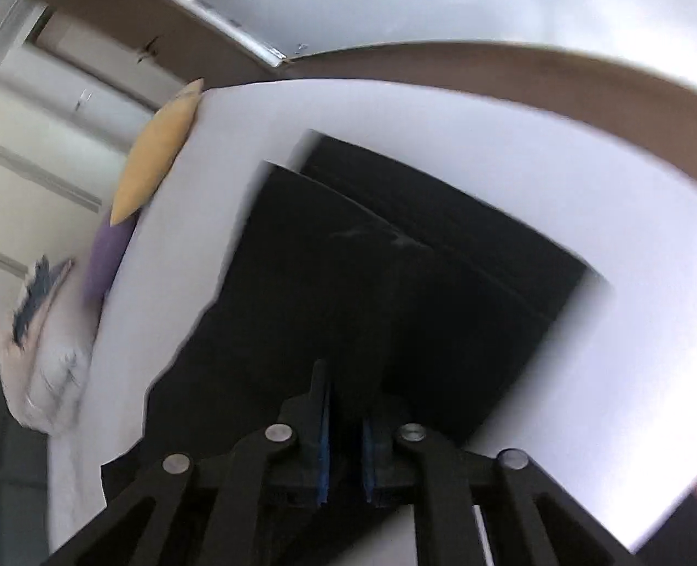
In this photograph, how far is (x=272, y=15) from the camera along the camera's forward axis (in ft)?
4.75

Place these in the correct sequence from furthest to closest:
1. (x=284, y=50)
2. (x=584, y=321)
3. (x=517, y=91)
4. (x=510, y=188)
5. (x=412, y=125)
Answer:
(x=284, y=50) > (x=517, y=91) > (x=412, y=125) > (x=510, y=188) > (x=584, y=321)

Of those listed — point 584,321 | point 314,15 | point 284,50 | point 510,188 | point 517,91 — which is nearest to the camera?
point 584,321

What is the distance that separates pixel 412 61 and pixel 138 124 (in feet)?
6.88

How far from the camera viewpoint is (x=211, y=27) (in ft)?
5.58

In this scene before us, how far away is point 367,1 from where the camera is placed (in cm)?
101.8

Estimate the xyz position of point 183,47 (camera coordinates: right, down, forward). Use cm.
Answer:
(-110.8, -159.7, 167.2)

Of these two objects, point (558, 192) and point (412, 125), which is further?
point (412, 125)

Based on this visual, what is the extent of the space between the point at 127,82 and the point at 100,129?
413mm

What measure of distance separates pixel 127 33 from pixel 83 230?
141.4cm

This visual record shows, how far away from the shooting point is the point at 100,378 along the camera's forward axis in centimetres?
69.0

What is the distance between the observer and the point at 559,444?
93 millimetres

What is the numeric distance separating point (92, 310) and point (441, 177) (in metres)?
1.34

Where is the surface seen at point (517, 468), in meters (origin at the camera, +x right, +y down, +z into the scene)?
(0.040, 0.044, 0.063)

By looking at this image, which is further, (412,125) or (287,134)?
(287,134)

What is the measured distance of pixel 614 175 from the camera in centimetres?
11.0

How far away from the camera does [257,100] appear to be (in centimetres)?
42.8

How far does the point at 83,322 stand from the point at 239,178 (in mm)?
1049

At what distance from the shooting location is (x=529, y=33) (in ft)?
2.37

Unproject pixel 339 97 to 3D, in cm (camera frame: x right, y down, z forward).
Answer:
(-0.7, -16.5, 26.8)

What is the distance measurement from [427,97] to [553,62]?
91.2 centimetres

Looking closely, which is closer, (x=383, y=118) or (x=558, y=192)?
(x=558, y=192)

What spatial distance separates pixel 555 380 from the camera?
103mm
